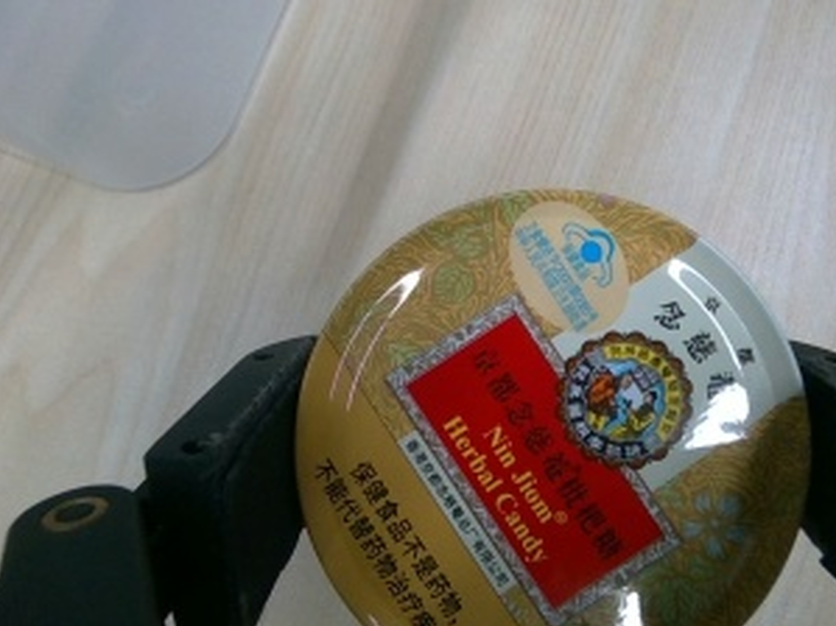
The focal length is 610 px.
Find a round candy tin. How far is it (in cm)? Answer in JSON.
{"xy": [555, 412], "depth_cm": 7.6}
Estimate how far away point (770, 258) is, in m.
0.161
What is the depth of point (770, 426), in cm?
7.7
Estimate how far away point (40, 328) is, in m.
0.155
